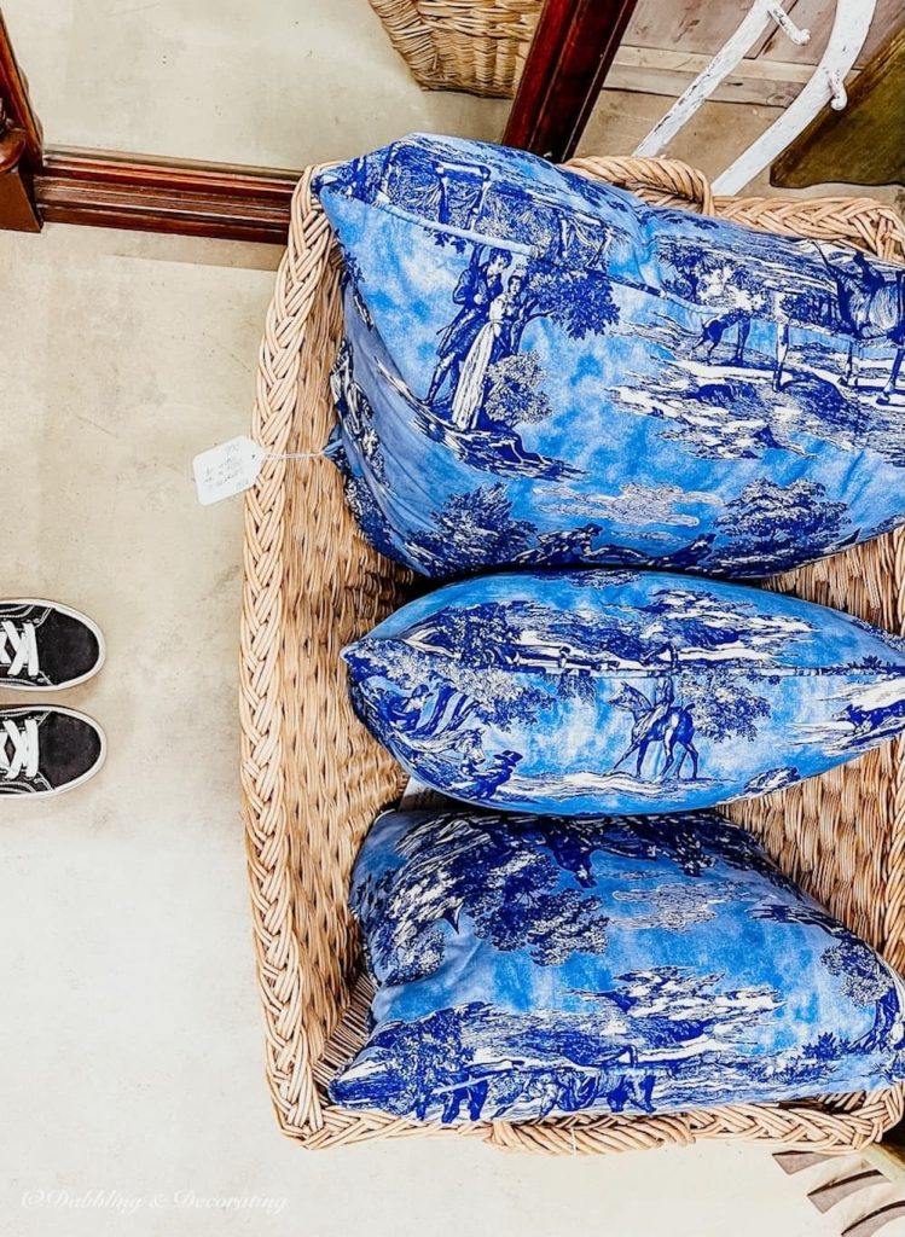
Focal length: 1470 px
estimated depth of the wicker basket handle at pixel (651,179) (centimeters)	121
